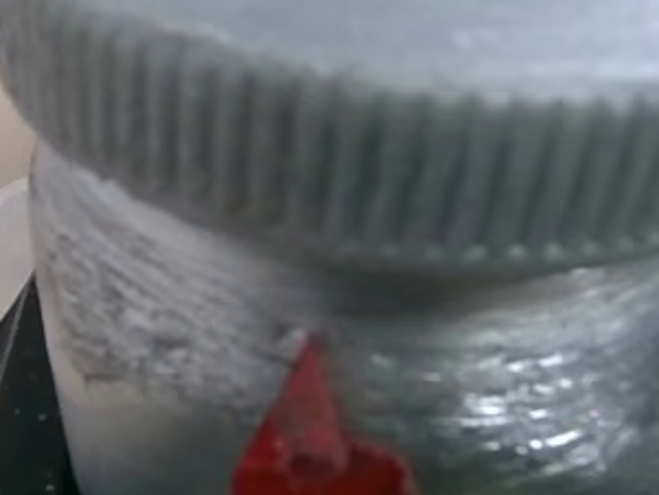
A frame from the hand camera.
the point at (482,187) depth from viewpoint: 5 centimetres
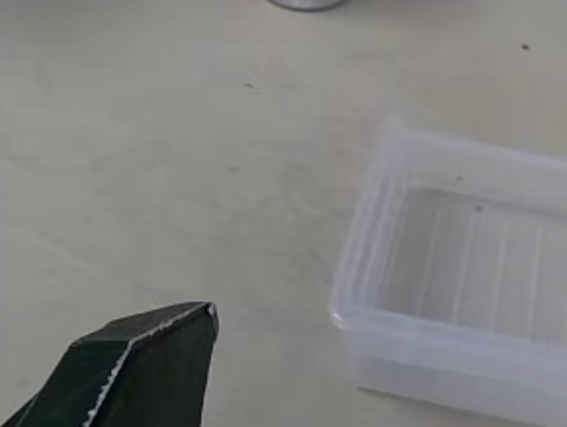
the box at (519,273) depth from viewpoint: 27 centimetres
